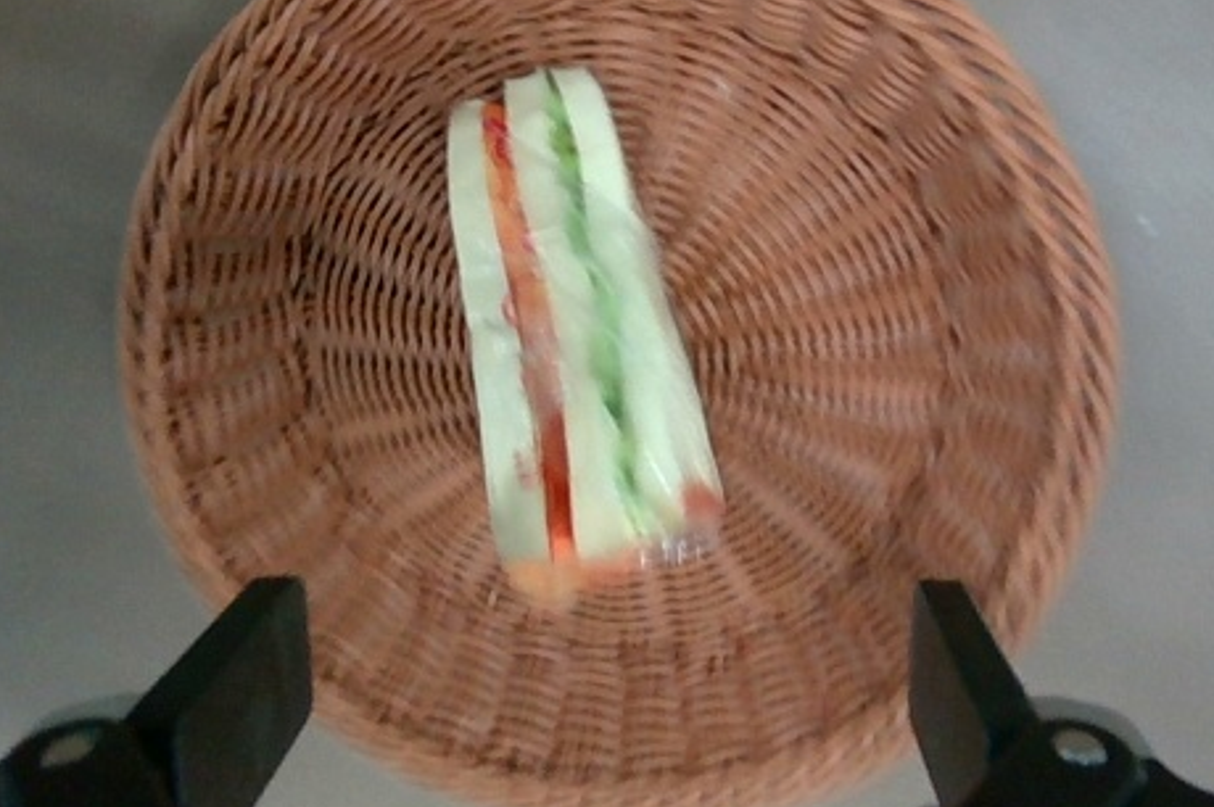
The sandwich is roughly five centimetres across.
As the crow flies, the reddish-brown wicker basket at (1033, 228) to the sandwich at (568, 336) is thirteen centimetres.
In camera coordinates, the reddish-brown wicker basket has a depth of twenty-eight centimetres.
